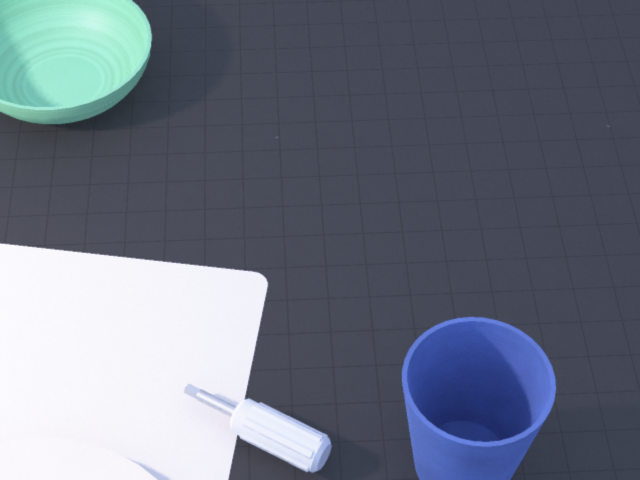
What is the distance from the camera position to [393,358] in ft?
2.896

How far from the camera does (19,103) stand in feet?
3.385

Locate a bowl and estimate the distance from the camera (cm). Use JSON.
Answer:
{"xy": [69, 57], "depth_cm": 106.8}

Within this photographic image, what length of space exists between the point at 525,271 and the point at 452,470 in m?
0.215

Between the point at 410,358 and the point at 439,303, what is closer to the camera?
the point at 410,358

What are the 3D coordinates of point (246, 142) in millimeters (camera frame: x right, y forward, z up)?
(-58, 1013, 78)

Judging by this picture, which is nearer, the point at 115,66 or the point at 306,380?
the point at 306,380

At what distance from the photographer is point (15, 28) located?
1.064m

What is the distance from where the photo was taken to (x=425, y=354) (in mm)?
784

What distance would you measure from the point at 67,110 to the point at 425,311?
314 mm

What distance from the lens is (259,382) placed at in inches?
34.23

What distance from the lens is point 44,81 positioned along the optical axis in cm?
105.0

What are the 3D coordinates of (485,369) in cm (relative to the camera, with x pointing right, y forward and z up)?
(10.5, 81.0, -8.2)

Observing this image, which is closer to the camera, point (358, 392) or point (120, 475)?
point (120, 475)

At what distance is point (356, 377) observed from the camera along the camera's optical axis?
2.862ft

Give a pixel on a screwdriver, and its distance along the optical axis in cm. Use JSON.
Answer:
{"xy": [271, 430], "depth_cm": 81.7}

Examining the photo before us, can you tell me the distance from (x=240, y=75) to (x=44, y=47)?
16.8cm

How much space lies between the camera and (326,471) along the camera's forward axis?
82.6 cm

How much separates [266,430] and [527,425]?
0.165 m
